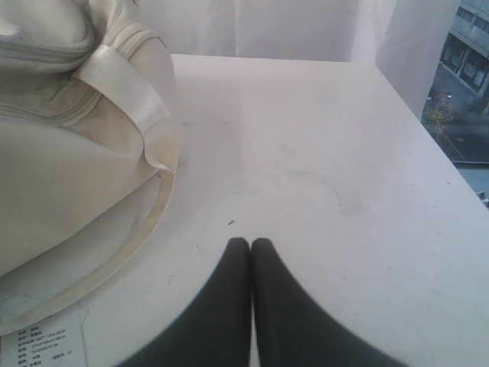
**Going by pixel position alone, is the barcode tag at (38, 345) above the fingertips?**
no

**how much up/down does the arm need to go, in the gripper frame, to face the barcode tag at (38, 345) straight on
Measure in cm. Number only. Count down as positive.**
12.4

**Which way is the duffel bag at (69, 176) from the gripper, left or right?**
left

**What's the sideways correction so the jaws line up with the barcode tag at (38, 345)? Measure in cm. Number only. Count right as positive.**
-13.6

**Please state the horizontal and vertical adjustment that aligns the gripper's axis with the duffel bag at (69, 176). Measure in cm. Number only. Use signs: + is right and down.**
[-12.4, 2.6]

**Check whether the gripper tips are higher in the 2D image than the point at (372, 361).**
yes

